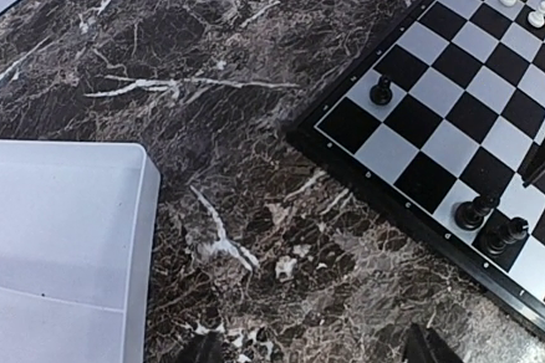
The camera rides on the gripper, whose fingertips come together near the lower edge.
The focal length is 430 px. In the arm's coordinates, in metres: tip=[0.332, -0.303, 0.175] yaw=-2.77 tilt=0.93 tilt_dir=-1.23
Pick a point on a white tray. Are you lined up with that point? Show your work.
White tray: at (27, 250)
Where the gripper would land if lowered vertically: (302, 347)
Offset right in the picture ≈ -0.195 m
Offset up in the picture ≈ 0.049 m
Picture right, in the arm's axes = (cos(yaw), sin(yaw)) = (cos(-2.77), sin(-2.77)) = (-0.932, -0.363)
Picture up, in the arm's axes = (-sin(yaw), cos(yaw)) = (0.363, -0.932)
Move = offset right · picture right + offset up · picture up = -0.195 · (-0.932, -0.363) + 0.049 · (0.363, -0.932) = (0.200, 0.025) m
Goal = tip + move = (0.332, -0.303) + (0.200, 0.025) = (0.532, -0.278) m
Length of the move = √(0.200² + 0.025²) = 0.202 m
Lined up (within 0.02 m)? 0.202 ≥ 0.02, so no
